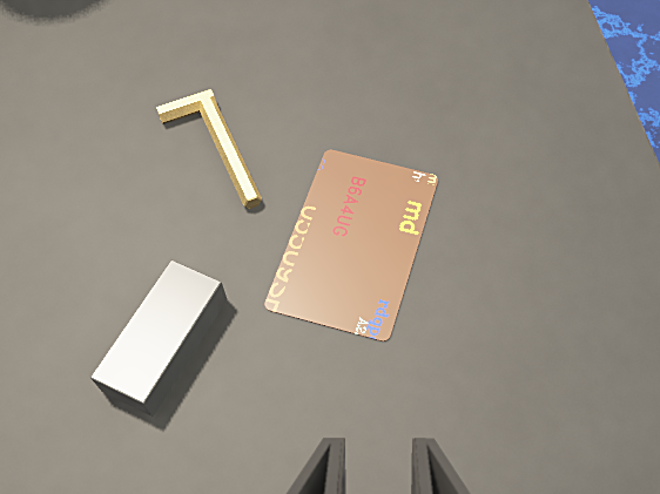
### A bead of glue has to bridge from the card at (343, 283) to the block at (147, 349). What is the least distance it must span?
0.6 inches

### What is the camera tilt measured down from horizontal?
59 degrees

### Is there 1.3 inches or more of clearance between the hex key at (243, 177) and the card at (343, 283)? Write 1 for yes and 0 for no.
0

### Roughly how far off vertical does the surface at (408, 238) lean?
90 degrees

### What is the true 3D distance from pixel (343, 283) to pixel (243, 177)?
2.6 inches

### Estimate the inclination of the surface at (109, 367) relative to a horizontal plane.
0 degrees

